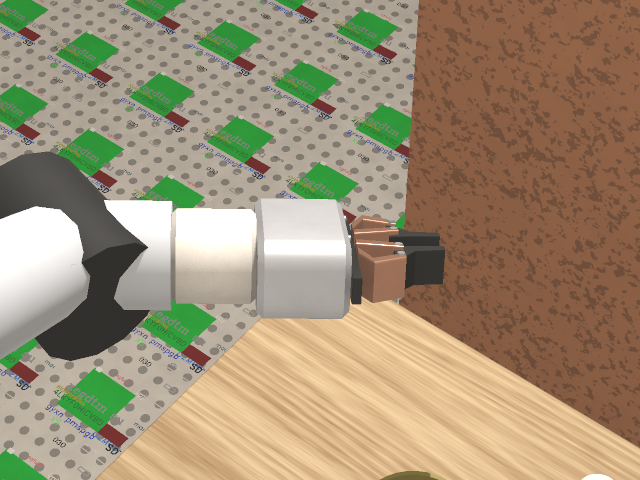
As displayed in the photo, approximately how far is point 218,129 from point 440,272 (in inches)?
72.10

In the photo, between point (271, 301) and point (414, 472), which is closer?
point (271, 301)

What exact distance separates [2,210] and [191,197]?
1.72m

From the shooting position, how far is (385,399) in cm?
116.2

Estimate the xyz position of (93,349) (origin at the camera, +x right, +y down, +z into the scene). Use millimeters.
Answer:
(-142, 69, 908)

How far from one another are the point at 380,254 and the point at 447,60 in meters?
0.36

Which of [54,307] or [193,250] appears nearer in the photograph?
[54,307]

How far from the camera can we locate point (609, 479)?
1.00 m

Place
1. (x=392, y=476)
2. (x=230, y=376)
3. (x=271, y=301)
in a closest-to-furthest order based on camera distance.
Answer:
(x=271, y=301) < (x=392, y=476) < (x=230, y=376)

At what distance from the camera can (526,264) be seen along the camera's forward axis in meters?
1.32

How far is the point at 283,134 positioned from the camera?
2.71 m

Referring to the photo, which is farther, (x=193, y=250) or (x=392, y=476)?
(x=392, y=476)

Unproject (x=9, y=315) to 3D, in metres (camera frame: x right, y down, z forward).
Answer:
(-0.158, 0.038, 0.737)

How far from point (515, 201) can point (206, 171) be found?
1.42 meters

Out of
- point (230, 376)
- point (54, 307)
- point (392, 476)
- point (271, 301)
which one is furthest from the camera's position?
point (230, 376)

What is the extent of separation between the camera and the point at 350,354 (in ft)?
3.91

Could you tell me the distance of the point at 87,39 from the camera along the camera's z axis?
288.1 centimetres

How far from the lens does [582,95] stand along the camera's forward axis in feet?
3.76

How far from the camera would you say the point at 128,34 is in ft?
9.49

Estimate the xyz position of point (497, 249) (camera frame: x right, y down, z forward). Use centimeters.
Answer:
(16.4, 0.9, 133.7)

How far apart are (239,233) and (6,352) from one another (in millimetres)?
184

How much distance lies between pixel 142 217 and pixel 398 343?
0.37m

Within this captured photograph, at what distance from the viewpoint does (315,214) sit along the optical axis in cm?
92.1
